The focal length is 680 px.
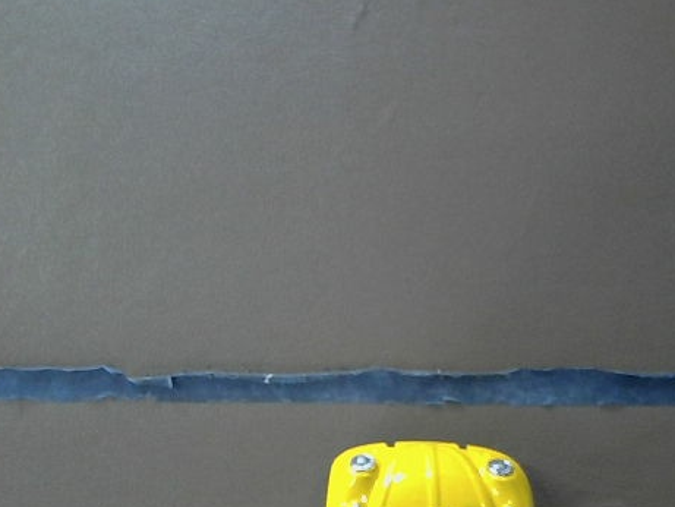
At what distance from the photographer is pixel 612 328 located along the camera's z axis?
17.4cm

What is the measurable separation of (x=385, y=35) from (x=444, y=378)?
100 mm

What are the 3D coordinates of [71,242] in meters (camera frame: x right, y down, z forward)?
(-0.074, -0.003, 0.196)

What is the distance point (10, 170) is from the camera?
0.204m

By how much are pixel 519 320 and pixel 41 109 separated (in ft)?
0.491

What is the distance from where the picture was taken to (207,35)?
207 mm

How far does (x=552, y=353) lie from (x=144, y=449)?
0.110 m

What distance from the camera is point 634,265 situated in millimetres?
177

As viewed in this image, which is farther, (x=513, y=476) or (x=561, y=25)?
(x=561, y=25)

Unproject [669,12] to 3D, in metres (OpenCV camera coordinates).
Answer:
(0.095, -0.069, 0.193)

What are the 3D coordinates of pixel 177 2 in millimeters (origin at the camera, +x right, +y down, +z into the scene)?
(-47, -74, 211)

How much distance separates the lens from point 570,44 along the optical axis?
0.194 meters

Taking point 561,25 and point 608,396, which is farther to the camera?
point 561,25

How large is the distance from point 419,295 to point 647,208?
66mm

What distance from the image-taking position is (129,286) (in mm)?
191

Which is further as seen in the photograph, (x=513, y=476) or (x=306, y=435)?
(x=306, y=435)

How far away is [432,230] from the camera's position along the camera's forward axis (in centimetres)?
18.6

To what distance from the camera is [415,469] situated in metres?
0.138

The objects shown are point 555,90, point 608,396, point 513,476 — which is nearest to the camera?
point 513,476

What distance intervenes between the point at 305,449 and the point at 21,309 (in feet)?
0.289

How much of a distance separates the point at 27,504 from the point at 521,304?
141mm

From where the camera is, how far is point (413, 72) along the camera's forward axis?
197mm

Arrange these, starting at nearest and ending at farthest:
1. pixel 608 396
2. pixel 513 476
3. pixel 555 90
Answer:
pixel 513 476
pixel 608 396
pixel 555 90
